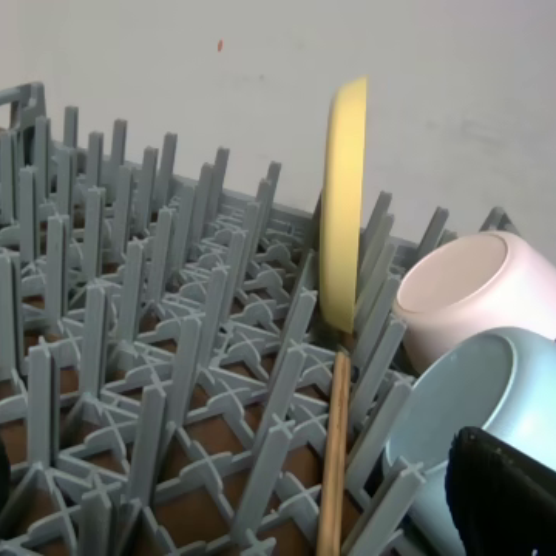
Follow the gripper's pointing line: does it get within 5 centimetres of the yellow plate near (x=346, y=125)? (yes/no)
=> No.
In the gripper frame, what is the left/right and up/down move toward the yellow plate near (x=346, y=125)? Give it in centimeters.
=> It's 7.2 centimetres to the right and 2.5 centimetres up.
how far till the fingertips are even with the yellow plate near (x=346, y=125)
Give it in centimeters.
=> Roughly 22.8 centimetres ahead of the tips.
